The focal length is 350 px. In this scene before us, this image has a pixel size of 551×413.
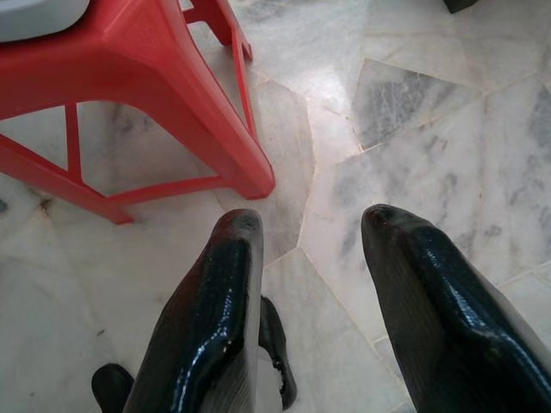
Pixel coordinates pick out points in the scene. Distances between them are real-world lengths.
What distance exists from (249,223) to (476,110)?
0.728 metres

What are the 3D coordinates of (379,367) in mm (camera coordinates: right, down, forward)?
(184, 291, 610)

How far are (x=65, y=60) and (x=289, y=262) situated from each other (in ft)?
1.636

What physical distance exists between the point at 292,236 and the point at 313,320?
0.159 m

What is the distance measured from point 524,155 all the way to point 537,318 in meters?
0.296

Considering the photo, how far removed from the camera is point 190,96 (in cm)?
33.3

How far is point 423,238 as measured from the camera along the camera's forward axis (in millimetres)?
70

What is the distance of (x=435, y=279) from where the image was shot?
6.2 centimetres

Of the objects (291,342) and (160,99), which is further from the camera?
(291,342)

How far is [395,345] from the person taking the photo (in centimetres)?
8.3

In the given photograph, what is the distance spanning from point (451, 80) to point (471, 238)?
312 millimetres

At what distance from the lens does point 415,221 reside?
0.257 feet

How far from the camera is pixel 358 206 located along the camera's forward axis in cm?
65.9

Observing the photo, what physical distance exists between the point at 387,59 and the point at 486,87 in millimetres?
199

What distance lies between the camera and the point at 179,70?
30.3 cm

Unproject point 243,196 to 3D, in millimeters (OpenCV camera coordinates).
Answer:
(-60, -12, 658)

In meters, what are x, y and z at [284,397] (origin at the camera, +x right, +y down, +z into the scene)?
(0.017, 0.333, 0.592)

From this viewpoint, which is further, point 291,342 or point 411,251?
point 291,342

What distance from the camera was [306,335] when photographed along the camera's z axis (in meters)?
0.632

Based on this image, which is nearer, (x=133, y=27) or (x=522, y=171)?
(x=133, y=27)

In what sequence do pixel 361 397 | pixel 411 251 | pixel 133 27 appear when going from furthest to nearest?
pixel 361 397 > pixel 133 27 > pixel 411 251

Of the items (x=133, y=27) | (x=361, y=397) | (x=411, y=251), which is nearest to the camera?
(x=411, y=251)

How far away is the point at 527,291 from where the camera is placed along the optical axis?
2.019ft
